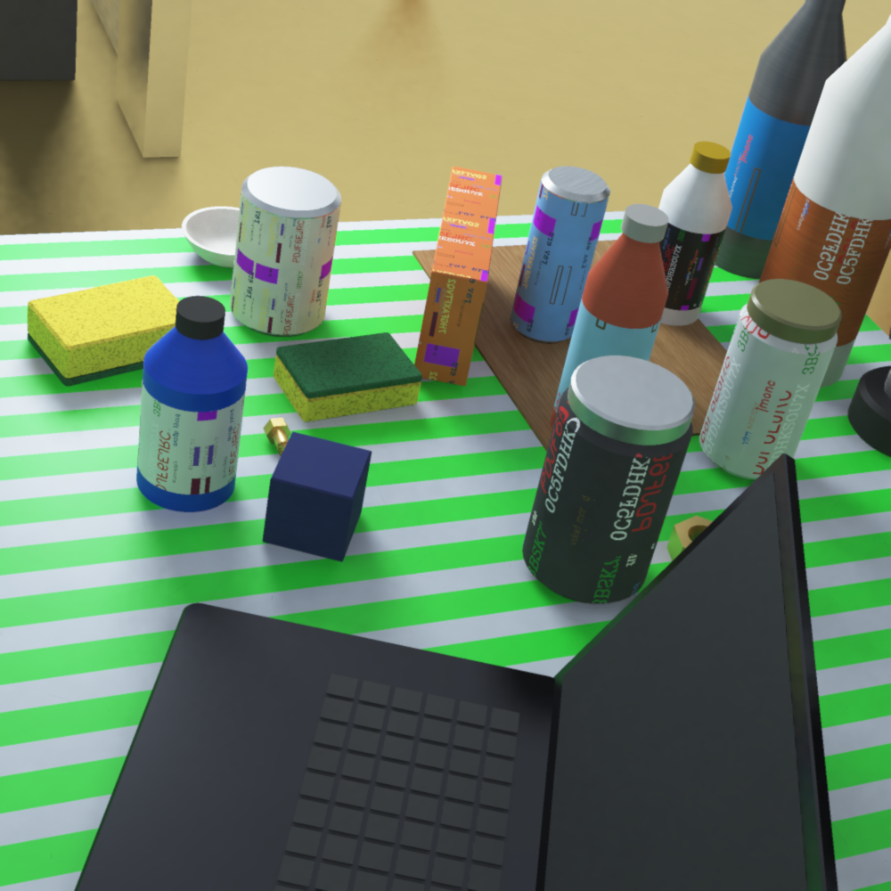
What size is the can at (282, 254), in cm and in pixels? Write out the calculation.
True span ≈ 12.7 cm
Edge pixels: (271, 335), (295, 168)
Span in the image = sqrt((295 - 271)^2 + (335 - 168)^2) = 169 px
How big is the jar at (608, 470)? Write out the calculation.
True span ≈ 15.9 cm
Edge pixels: (567, 598), (644, 360)
Span in the image = sqrt((644 - 567)^2 + (598 - 360)^2) = 250 px
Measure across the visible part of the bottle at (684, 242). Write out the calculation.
True span ≈ 15.4 cm
Edge pixels: (660, 323), (714, 143)
Span in the image = sqrt((714 - 660)^2 + (323 - 143)^2) = 188 px
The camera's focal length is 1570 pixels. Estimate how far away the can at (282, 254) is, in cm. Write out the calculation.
Distance = focal length * true span / span in the image = 1570 * 12.7 / 169 = 118.0 cm
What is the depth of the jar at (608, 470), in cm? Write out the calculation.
Distance = focal length * true span / span in the image = 1570 * 15.9 / 250 = 99.9 cm
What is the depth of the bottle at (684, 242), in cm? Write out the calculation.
Distance = focal length * true span / span in the image = 1570 * 15.4 / 188 = 128.6 cm
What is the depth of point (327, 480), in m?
0.981
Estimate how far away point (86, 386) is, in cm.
110.7
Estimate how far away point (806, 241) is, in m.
1.200
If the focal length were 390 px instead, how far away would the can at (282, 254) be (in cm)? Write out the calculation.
Distance = focal length * true span / span in the image = 390 * 12.7 / 169 = 29.3 cm
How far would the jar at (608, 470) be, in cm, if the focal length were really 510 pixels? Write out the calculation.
Distance = focal length * true span / span in the image = 510 * 15.9 / 250 = 32.4 cm
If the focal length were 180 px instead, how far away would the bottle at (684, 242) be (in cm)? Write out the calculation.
Distance = focal length * true span / span in the image = 180 * 15.4 / 188 = 14.7 cm
